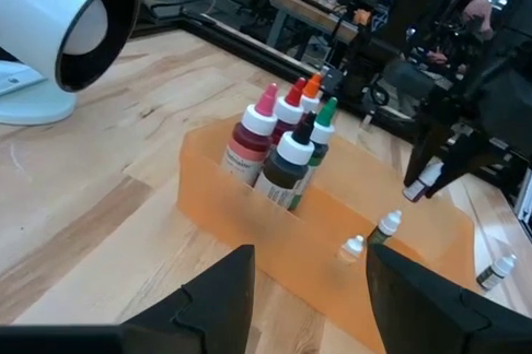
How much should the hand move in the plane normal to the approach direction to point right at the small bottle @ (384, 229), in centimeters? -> 9.6 centimeters to the right, 10.0 centimeters down
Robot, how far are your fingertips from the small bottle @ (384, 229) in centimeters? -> 27.7 centimeters
